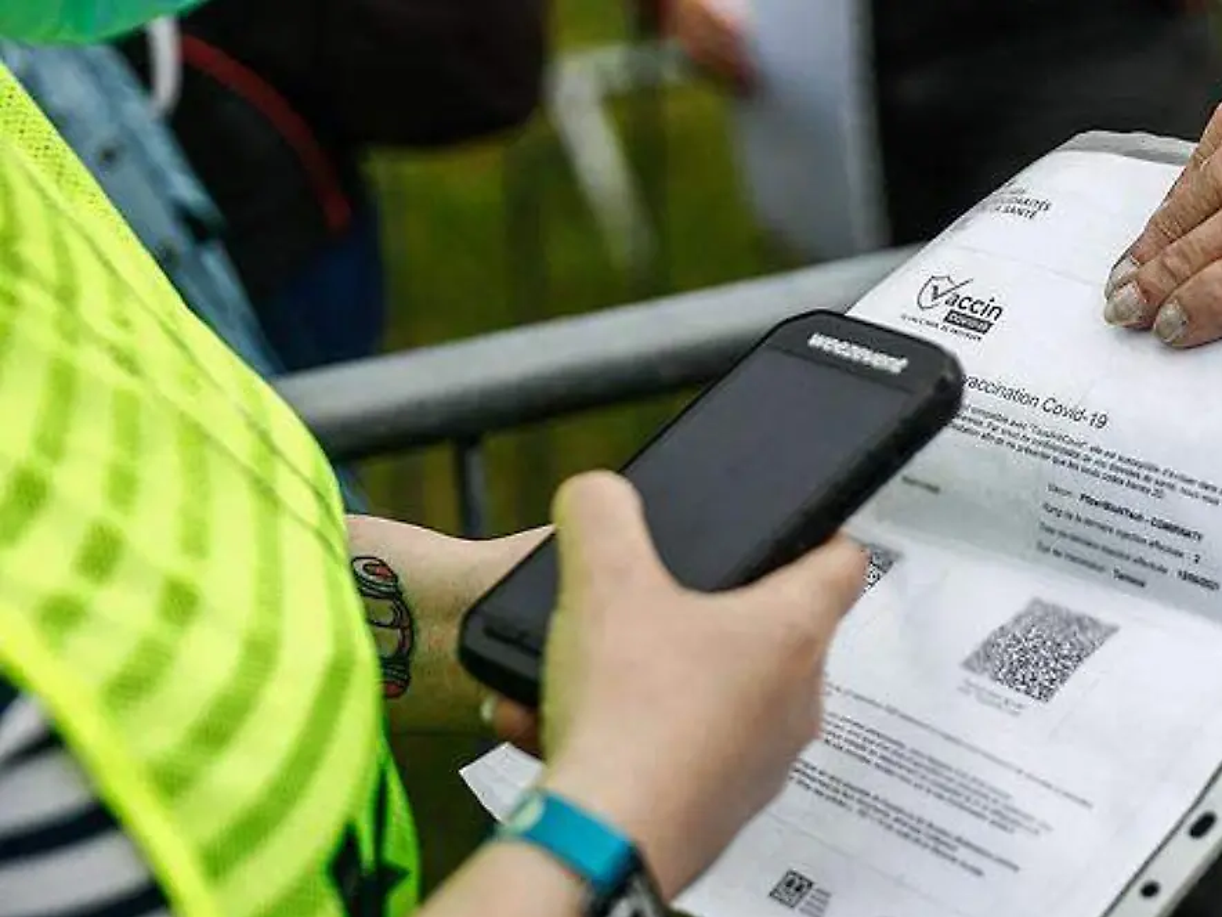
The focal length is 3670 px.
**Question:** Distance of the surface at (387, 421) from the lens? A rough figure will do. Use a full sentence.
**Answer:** From the lens, the surface at (387, 421) is about 123 cm away.

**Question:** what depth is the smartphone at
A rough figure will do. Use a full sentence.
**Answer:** Judging by eye, the smartphone is 93 cm from the camera.

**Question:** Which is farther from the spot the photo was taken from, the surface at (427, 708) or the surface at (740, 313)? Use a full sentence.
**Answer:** Of the surface at (427, 708) and the surface at (740, 313), the one with the larger depth is the surface at (740, 313).

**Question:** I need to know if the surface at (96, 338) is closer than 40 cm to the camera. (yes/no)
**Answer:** no

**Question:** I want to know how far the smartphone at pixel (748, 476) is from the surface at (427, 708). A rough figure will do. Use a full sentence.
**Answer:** distance from the smartphone at pixel (748, 476) to the surface at (427, 708) is roughly 20 cm

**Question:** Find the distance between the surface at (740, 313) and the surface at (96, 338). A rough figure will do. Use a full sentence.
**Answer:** Between the surface at (740, 313) and the surface at (96, 338), the distance is 42 cm.

